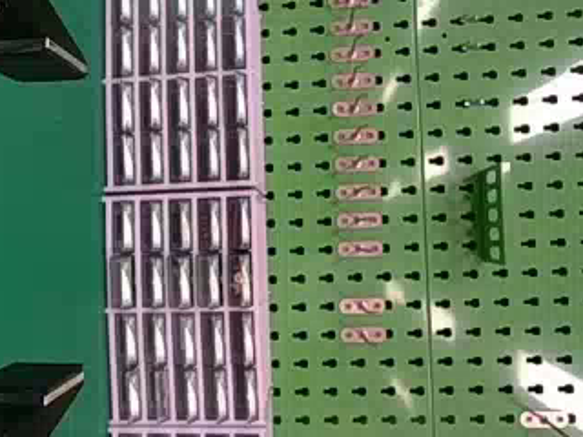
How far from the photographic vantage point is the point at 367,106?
0.710 meters

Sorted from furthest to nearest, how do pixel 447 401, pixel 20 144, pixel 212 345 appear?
pixel 447 401
pixel 212 345
pixel 20 144

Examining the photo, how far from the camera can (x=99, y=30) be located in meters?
0.565

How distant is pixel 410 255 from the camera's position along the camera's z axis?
69.5 cm

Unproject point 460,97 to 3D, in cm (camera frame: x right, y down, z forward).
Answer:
(29.6, -21.4, 70.5)

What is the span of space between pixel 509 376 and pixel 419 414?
0.166 metres

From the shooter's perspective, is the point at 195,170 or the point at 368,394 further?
the point at 368,394

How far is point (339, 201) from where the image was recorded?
70.3cm

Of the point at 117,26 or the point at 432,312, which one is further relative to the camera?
the point at 432,312

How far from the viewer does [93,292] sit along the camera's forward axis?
525mm

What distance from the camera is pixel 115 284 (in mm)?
545

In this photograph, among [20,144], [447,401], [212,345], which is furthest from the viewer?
[447,401]

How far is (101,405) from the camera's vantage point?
0.529 m

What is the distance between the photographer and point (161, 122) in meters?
0.563

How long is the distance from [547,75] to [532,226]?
27.0cm

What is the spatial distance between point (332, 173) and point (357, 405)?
40.8 centimetres

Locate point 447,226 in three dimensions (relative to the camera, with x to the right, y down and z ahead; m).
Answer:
(0.270, 0.014, 0.696)

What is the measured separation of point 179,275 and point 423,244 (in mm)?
417

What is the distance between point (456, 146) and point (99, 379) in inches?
26.70

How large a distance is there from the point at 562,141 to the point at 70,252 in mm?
795

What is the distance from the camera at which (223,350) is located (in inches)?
21.34

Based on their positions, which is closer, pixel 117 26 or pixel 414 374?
pixel 117 26

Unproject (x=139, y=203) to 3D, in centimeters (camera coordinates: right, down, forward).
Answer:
(-21.8, -2.2, 55.5)
